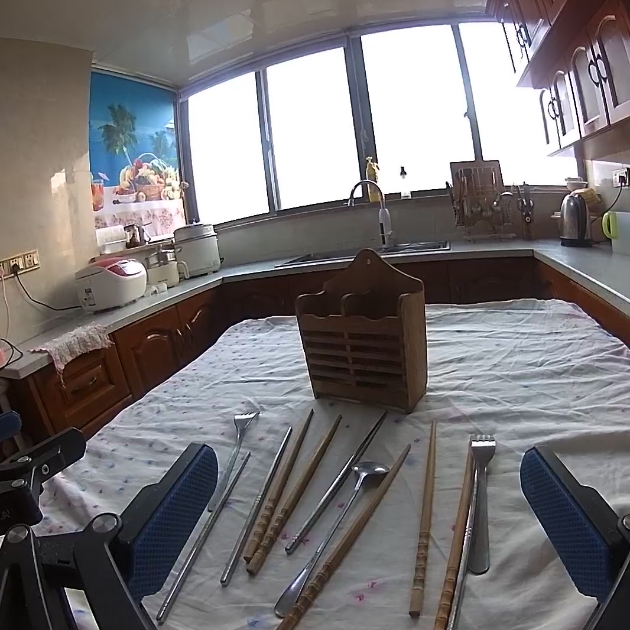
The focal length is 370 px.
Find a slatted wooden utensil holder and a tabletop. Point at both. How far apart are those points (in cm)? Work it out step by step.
Slatted wooden utensil holder: pixel (363, 343), depth ≈ 42.4 cm
Tabletop: pixel (567, 385), depth ≈ 41.9 cm
Gap across the image ≈ 26.9 cm
Depth gap = 42.4 - 41.9 = 0.5 cm
Distance = √(gap across the image² + depth gap²) = √(26.9² + 0.5²) = 26.9 cm
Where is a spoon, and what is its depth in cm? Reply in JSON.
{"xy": [368, 469], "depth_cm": 32.6}
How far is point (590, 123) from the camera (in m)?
1.009
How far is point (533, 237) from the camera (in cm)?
169.0
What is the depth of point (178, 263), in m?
1.707
